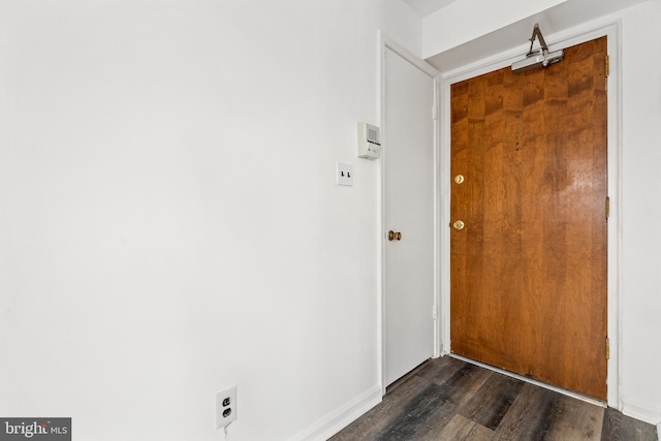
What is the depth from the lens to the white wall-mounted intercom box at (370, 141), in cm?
171.8
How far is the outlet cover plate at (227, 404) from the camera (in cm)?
118.1
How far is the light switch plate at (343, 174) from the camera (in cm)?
164.8
